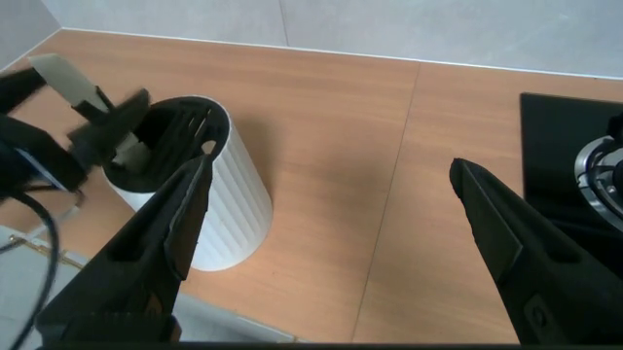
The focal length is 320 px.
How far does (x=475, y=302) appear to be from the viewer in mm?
380

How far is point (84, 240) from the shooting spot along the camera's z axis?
518mm

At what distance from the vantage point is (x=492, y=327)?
36.1cm

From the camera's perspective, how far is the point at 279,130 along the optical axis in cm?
61.1

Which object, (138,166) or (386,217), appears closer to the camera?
(138,166)

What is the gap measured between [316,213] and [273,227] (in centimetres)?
7.0

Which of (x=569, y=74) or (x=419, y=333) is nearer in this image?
(x=419, y=333)

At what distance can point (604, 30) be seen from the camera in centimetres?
52.9

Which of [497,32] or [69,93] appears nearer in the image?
[69,93]

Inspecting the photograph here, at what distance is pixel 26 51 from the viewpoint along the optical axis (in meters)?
0.91

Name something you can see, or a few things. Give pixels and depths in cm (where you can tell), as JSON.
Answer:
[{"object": "burner", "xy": [599, 166], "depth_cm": 45.6}, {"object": "holder", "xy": [214, 194]}]

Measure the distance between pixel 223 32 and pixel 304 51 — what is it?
0.22 metres

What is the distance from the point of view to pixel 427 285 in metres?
0.40

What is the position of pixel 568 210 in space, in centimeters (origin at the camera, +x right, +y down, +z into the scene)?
(35.9, 5.1, 43.3)

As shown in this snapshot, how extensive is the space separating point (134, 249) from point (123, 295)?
0.02 m

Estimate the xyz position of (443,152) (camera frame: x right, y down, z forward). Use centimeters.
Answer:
(22.5, -3.6, 52.8)

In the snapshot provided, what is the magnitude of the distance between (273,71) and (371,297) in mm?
548

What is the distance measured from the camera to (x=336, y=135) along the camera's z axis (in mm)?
585
